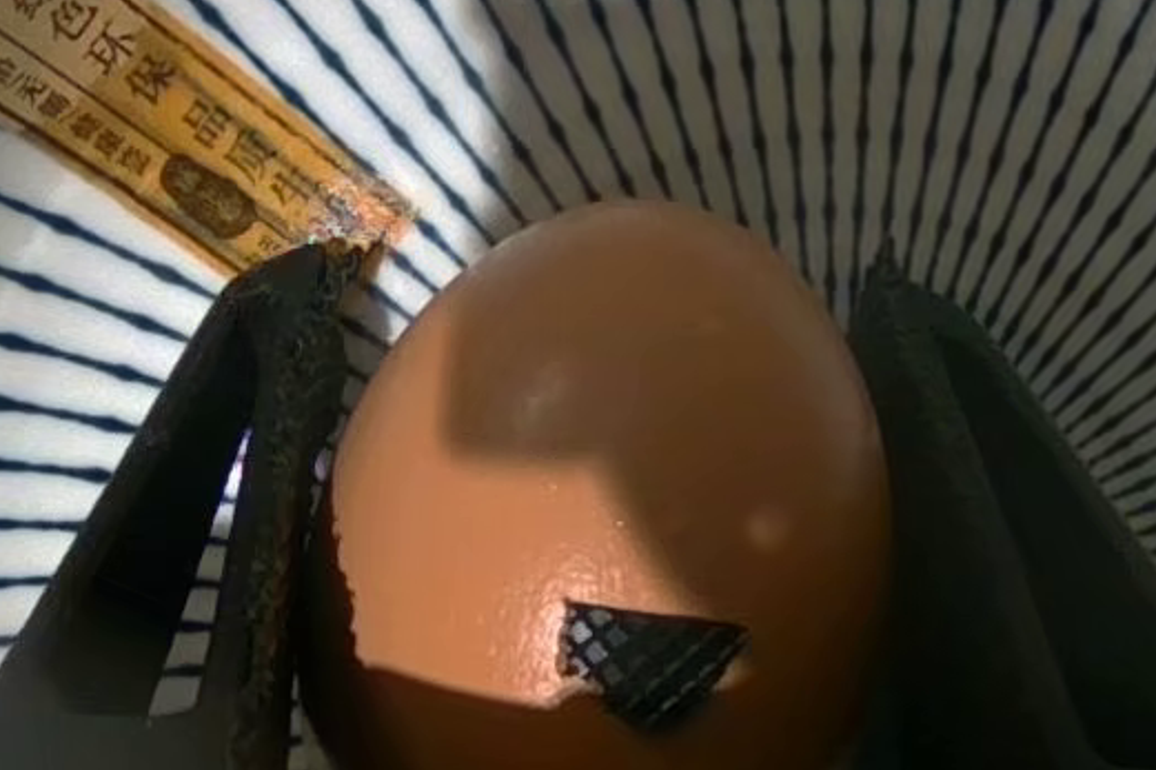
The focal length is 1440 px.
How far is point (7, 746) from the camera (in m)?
0.081
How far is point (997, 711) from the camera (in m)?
0.087
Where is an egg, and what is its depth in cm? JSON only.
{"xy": [602, 504], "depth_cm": 9.3}
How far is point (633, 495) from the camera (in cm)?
9.4
